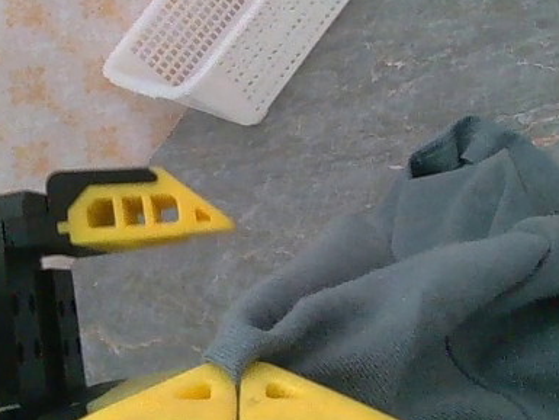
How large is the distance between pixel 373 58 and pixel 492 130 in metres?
0.19

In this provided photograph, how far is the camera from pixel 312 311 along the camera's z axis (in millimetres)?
114

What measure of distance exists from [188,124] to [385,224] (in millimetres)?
378

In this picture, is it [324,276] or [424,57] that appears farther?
[424,57]

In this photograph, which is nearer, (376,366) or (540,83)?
(376,366)

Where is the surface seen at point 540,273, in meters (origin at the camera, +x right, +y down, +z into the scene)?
(0.063, 0.015, 0.142)

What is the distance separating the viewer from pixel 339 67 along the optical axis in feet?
1.86

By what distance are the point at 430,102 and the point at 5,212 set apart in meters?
0.36

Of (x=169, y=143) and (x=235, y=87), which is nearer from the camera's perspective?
(x=235, y=87)

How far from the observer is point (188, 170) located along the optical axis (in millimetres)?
640

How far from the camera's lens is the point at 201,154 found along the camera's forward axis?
639mm

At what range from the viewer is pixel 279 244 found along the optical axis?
481 mm

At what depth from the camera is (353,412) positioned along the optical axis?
76 millimetres

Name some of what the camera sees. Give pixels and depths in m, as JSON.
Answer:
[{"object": "t-shirt", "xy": [498, 327], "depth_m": 0.143}]

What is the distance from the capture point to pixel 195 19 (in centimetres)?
73.6

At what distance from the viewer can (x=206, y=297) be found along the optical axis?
50.2cm

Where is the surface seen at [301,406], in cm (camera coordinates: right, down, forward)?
(0.3, 2.6, 7.7)
